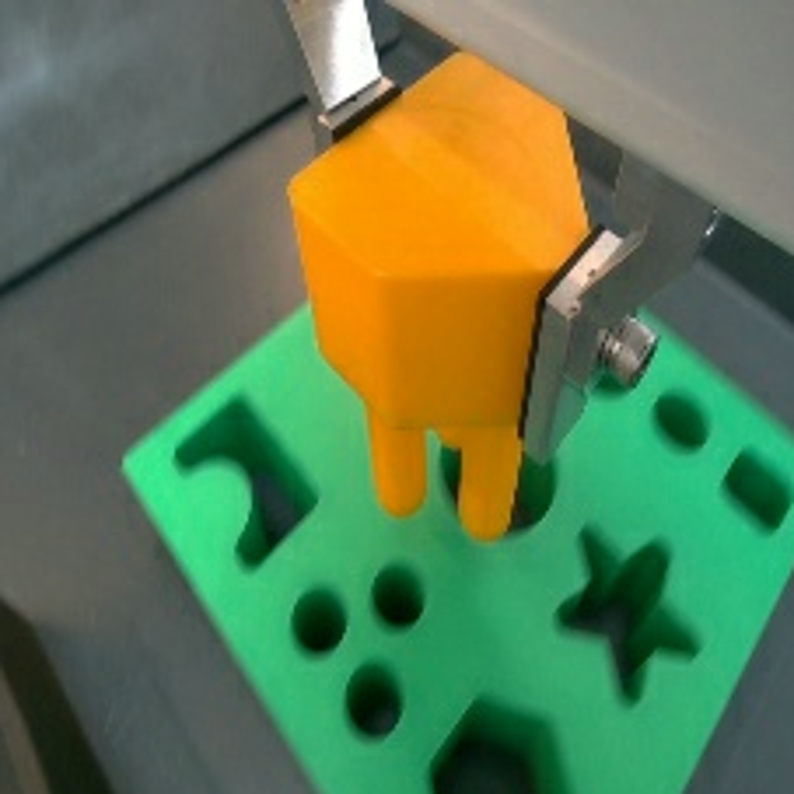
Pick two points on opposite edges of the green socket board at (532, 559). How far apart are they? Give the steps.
True size ≈ 24.4 cm
Edges: (273, 721), (763, 416)
Size in the image = √((763 - 273)² + (721 - 416)²) = 577 px
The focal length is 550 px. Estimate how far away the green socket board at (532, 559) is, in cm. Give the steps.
Distance from the camera = focal length · true size / size in the image = 550 · 24.4 / 577 = 23.3 cm
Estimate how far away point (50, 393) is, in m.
0.32
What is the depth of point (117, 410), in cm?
31.3
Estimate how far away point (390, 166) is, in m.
0.12
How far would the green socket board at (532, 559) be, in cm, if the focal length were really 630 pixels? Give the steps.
Distance from the camera = focal length · true size / size in the image = 630 · 24.4 / 577 = 26.6 cm
